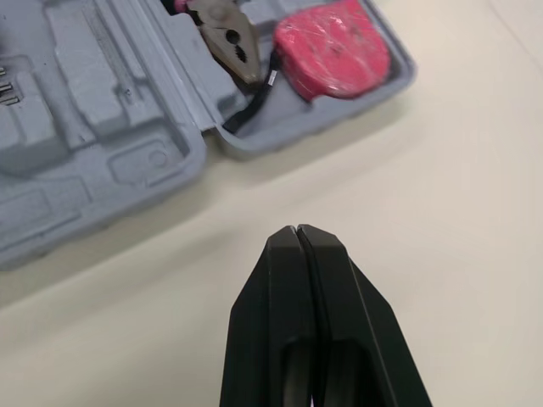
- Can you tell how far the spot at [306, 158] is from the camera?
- 6.9 in
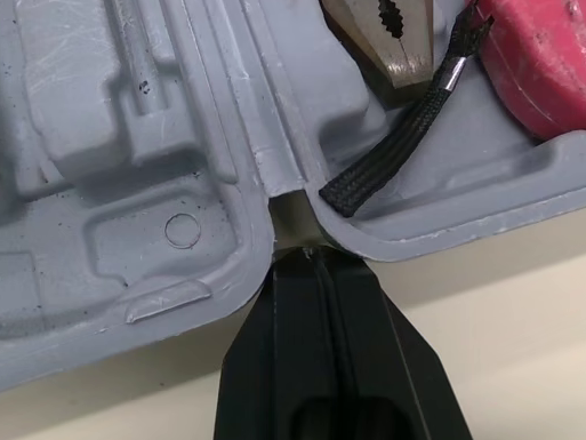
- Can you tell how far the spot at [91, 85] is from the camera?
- 3.8 in
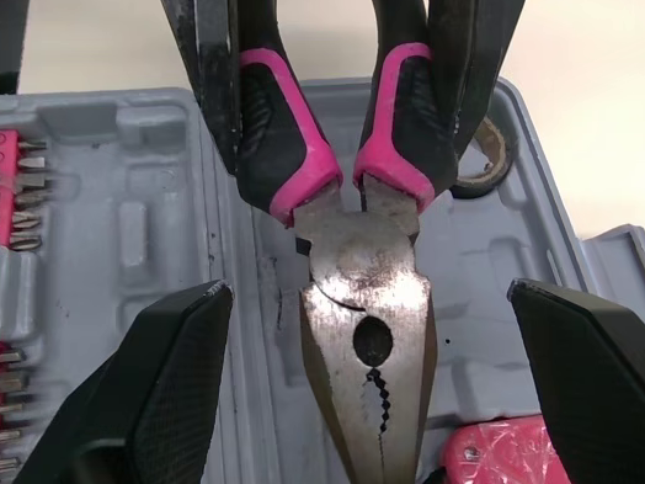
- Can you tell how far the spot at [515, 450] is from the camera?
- 5.7 in
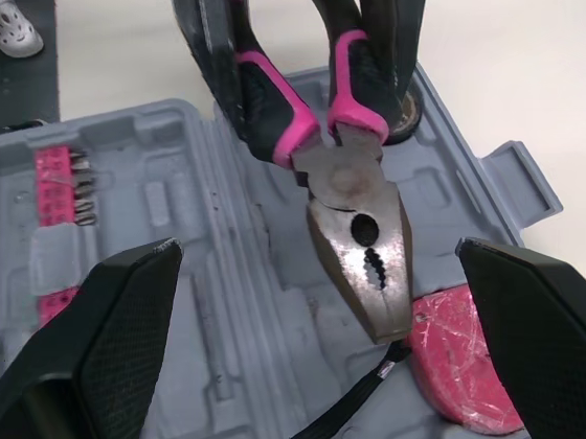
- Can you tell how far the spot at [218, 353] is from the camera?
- 6.7 in
